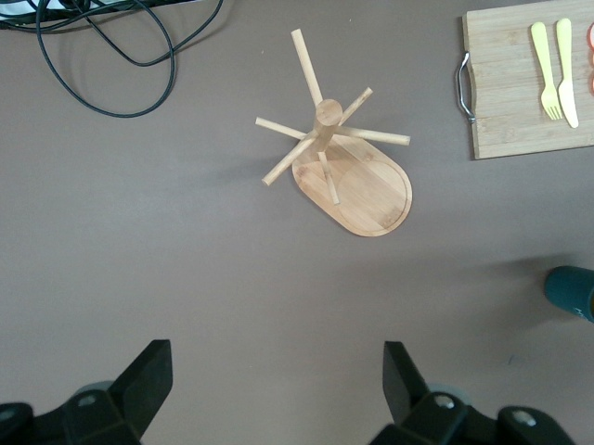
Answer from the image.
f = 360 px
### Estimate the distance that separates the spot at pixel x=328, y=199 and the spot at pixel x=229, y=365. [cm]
34.0

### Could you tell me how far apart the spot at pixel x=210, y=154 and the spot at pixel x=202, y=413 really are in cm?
46.2

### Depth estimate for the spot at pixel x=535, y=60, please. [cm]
58.3

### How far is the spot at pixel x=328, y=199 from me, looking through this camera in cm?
60.5

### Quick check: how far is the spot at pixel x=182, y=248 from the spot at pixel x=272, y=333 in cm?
21.5

